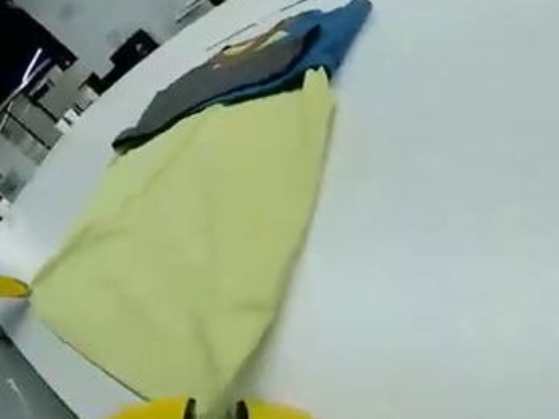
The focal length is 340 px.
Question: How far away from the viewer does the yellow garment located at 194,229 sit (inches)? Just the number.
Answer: 8.4

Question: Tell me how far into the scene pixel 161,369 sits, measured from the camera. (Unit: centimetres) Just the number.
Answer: 14.7

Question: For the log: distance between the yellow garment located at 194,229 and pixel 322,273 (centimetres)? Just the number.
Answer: 10.4

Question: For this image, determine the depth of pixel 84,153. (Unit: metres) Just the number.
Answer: 0.682

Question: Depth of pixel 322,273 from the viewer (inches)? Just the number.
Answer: 5.5

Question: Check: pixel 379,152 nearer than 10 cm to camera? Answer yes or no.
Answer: no

